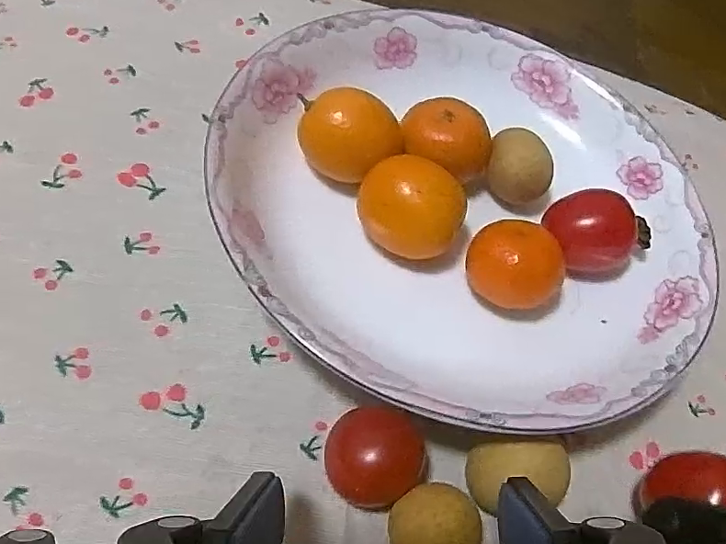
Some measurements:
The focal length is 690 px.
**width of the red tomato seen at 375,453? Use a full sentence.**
Edge to edge, the red tomato seen at 375,453 spans 28 mm.

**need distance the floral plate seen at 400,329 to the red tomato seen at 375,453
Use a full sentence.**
Measured point to point, the floral plate seen at 400,329 and the red tomato seen at 375,453 are 52 mm apart.

